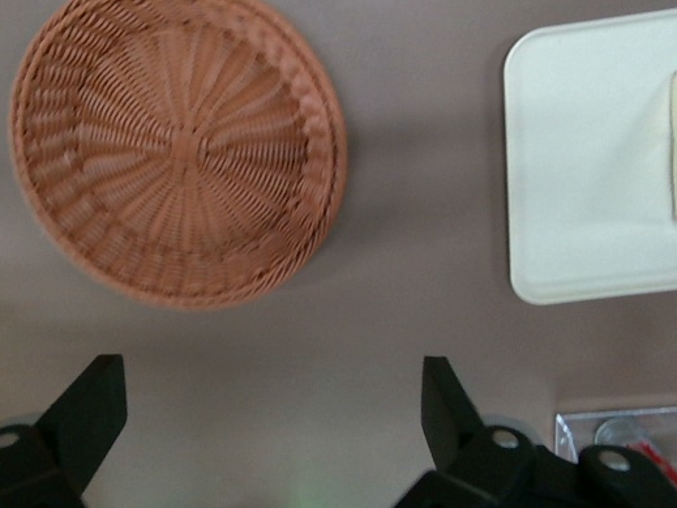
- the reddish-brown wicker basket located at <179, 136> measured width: 28.7 centimetres
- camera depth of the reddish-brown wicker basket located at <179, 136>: 47.4 centimetres
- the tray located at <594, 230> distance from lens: 49.4 centimetres
